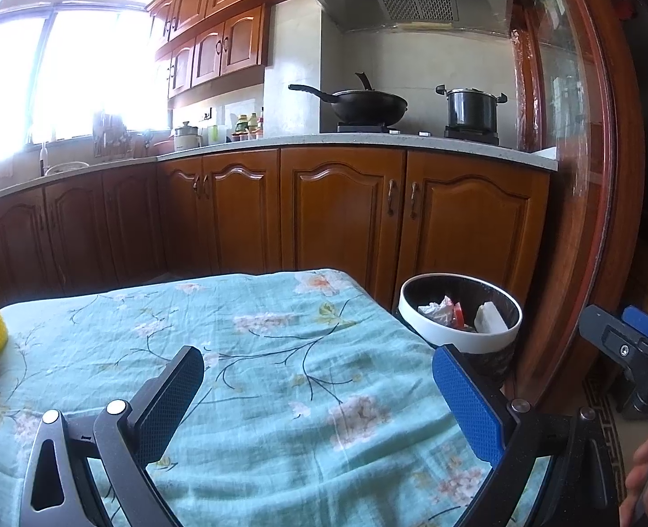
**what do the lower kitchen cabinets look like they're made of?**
they seem to be made of wood.

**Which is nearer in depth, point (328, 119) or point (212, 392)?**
Point (212, 392).

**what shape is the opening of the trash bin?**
the bin's opening is round.

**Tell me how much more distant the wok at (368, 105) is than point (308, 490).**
34.3 inches.

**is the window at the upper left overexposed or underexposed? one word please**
overexposed

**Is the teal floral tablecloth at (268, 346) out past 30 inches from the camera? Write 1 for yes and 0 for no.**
0

